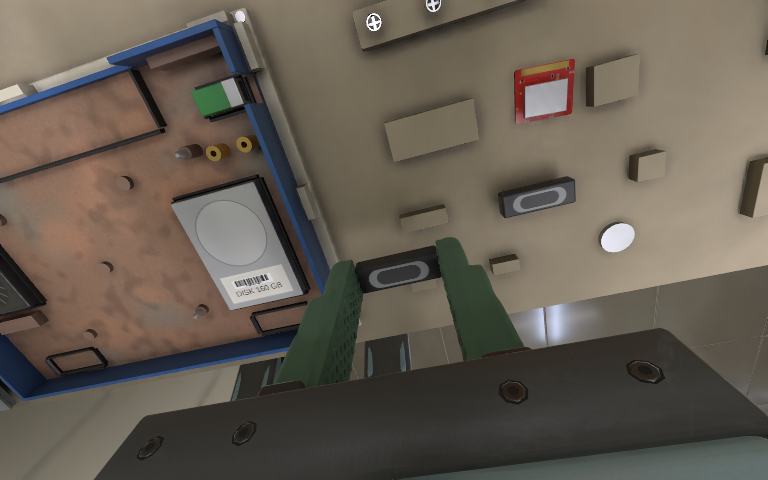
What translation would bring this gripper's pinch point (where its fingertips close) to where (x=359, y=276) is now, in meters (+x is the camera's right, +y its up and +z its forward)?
(-0.018, -0.004, -0.003)

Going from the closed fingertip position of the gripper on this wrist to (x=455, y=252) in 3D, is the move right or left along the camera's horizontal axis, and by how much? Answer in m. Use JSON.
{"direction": "right", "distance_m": 0.023}

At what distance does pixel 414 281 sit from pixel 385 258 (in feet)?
0.06

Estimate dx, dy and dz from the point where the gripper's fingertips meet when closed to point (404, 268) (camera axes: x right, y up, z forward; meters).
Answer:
(0.003, 0.000, -0.005)

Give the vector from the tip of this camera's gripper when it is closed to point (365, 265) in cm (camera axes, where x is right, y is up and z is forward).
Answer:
(-1.6, 0.1, -0.2)

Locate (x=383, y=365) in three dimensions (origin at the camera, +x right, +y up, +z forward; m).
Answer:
(-0.001, -0.174, 0.435)

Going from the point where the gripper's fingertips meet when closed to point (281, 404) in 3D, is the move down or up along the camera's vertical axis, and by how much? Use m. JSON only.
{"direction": "down", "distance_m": 0.020}

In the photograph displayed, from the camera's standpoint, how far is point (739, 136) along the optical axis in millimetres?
176

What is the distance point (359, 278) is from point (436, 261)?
37mm

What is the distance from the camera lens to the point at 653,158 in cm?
17.4

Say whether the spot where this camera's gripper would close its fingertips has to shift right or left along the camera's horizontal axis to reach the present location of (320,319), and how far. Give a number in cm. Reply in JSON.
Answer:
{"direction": "left", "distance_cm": 2.9}

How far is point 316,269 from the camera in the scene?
0.615ft

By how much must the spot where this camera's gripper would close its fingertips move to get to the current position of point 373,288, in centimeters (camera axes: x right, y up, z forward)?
(-1.2, -1.0, 0.0)

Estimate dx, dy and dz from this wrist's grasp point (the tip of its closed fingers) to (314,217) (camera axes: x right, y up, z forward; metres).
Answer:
(-0.048, 0.027, 0.036)

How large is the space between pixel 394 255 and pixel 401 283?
0.045 ft

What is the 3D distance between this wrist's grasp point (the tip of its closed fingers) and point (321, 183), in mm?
78

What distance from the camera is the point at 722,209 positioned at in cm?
19.3

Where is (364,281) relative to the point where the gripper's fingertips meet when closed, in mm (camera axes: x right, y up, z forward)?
(-16, -7, -2)

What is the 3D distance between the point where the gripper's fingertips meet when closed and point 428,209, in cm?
5.8

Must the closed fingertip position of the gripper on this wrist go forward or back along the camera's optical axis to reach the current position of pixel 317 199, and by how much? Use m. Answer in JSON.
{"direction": "forward", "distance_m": 0.044}
